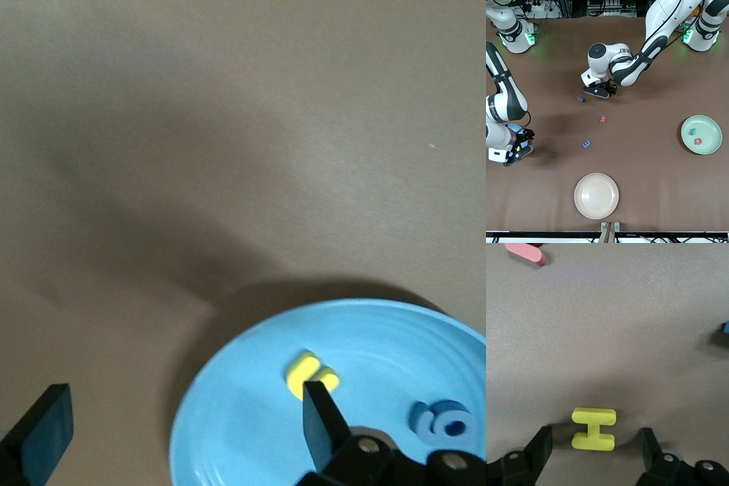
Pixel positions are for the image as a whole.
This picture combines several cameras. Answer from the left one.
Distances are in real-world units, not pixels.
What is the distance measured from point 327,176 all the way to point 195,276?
8.8 cm

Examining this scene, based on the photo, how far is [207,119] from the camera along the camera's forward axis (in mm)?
198

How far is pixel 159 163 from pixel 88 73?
5.7 cm

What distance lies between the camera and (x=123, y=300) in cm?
21.9

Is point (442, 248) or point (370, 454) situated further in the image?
point (442, 248)

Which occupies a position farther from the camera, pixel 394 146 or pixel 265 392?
pixel 265 392

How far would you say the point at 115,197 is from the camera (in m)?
0.207

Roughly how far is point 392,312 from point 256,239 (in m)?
0.077

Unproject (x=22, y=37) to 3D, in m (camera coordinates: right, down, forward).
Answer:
(-0.112, -0.104, 0.189)

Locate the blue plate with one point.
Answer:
(394, 334)

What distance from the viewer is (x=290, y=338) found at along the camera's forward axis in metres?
0.214

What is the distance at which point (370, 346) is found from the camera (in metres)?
0.218

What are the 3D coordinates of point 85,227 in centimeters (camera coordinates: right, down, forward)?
(-8.7, -0.9, 21.0)

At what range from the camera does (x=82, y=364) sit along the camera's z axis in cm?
22.8

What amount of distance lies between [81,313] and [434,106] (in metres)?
0.217

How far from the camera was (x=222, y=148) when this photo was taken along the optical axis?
202 millimetres

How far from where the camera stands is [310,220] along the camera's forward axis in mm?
209

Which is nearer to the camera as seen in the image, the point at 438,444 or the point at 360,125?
the point at 360,125
